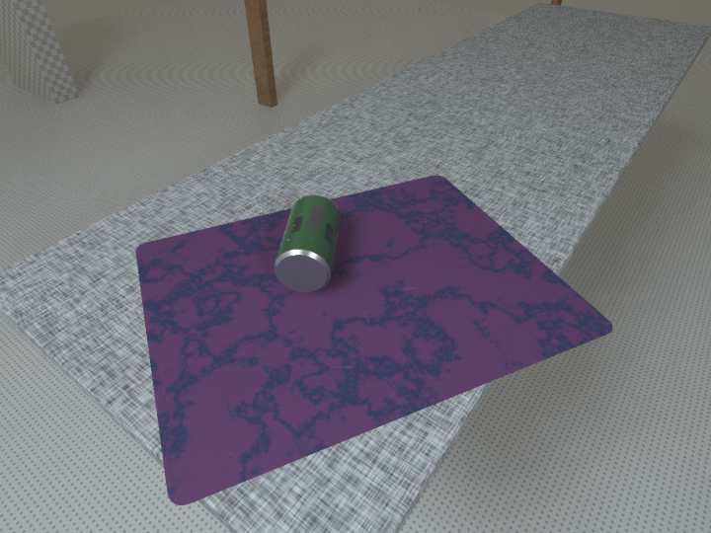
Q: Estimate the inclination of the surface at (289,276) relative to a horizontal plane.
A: 90 deg
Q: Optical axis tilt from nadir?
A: 49 deg
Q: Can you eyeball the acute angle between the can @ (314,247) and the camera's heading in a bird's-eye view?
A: 4 deg
